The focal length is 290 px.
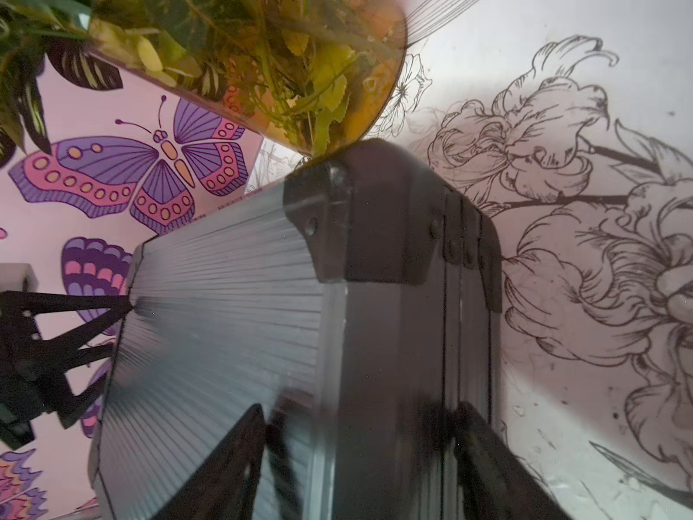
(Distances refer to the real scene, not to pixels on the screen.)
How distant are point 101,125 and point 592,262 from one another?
1.602ft

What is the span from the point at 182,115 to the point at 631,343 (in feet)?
1.600

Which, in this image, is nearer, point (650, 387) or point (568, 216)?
point (650, 387)

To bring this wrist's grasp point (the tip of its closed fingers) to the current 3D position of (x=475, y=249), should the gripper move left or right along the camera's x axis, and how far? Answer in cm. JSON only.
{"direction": "right", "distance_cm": 4.8}

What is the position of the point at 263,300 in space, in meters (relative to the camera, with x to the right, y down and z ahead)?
(-0.031, 0.014, 0.112)

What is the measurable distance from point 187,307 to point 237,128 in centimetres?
34.4

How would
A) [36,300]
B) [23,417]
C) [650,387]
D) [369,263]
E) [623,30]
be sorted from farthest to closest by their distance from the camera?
[36,300], [23,417], [623,30], [650,387], [369,263]

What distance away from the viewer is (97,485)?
0.256 metres

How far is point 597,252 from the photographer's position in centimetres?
12.0

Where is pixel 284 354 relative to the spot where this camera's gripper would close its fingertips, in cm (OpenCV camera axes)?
(-2.5, -2.1, 0.1)

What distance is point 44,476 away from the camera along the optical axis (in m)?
0.487

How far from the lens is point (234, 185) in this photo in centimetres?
47.1

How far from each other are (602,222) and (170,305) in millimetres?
247

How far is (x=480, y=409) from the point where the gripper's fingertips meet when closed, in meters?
0.051

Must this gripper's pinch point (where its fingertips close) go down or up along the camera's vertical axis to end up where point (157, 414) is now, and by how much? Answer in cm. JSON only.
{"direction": "down", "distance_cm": 3.7}

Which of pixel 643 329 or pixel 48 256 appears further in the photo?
pixel 48 256

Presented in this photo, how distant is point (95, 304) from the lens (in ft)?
0.901

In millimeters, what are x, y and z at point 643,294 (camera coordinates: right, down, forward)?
(116, 12, 108)

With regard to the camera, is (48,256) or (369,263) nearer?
(369,263)

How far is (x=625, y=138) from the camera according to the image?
12.0 cm

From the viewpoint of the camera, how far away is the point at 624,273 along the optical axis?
0.371 feet

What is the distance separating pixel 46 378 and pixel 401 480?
0.294 m

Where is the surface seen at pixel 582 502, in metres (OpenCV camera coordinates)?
(0.092, 0.088, 0.111)

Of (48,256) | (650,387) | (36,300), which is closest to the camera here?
(650,387)

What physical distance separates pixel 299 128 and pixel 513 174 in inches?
6.67

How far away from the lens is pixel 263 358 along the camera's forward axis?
0.105 m

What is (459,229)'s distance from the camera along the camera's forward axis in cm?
11.0
